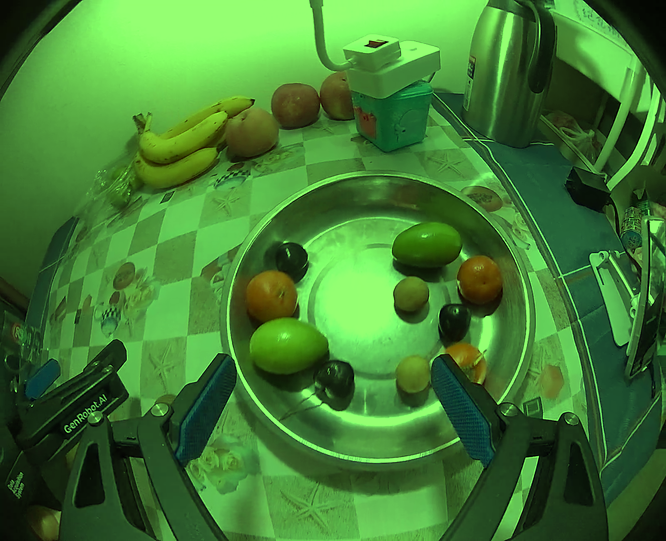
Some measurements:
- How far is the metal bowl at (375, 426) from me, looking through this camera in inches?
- 6 in
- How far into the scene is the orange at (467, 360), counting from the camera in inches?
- 5 in
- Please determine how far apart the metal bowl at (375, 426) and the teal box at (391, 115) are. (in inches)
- 11 in
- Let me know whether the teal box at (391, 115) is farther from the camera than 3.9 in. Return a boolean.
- true
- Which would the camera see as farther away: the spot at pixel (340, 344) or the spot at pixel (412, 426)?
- the spot at pixel (340, 344)
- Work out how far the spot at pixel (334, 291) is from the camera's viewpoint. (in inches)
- 8 in
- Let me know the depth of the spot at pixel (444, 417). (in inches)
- 6 in
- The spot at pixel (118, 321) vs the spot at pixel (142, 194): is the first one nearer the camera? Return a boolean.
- true
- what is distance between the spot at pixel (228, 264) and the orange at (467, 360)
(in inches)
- 9 in
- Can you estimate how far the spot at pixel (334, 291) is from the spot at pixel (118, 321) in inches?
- 11 in
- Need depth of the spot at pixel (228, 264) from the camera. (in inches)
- 9 in
